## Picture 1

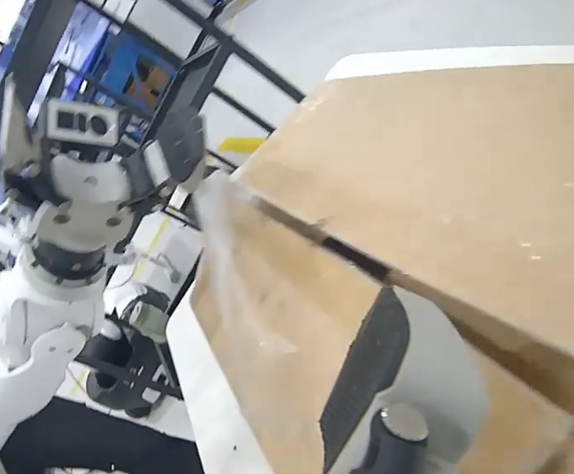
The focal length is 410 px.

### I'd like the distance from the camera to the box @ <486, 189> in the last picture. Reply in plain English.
I'd say 19.4 centimetres.

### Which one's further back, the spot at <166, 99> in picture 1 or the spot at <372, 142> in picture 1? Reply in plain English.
The spot at <166, 99> in picture 1.

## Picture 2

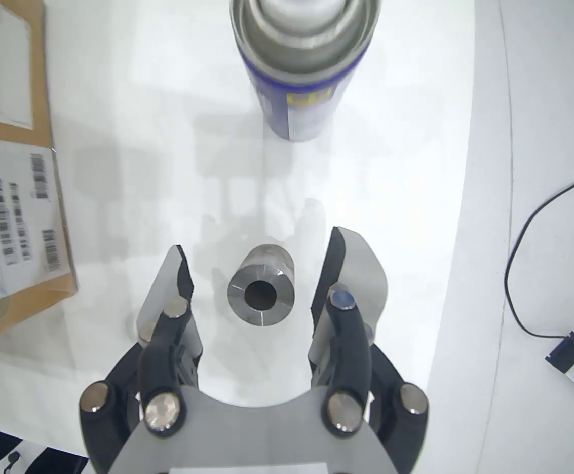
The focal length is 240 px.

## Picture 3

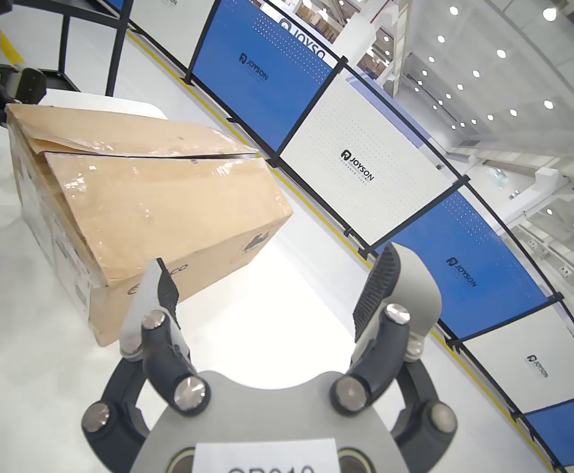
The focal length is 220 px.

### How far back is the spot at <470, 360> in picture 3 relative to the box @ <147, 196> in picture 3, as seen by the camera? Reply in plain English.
Around 204.4 centimetres, I think.

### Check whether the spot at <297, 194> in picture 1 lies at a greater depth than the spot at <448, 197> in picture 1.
yes

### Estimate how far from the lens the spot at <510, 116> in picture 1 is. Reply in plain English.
Roughly 21.0 centimetres from the viewpoint.

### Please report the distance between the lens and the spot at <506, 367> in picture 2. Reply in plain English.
Depth: 72.5 centimetres.

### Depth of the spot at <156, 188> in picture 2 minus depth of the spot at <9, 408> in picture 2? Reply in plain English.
Just about -5.5 centimetres.

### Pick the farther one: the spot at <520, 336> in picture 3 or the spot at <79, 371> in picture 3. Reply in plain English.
I think the spot at <520, 336> in picture 3.

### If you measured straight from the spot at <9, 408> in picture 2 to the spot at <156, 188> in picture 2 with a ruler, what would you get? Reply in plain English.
32.4 centimetres

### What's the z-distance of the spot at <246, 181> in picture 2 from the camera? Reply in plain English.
The camera is 17.6 centimetres from the spot at <246, 181> in picture 2.

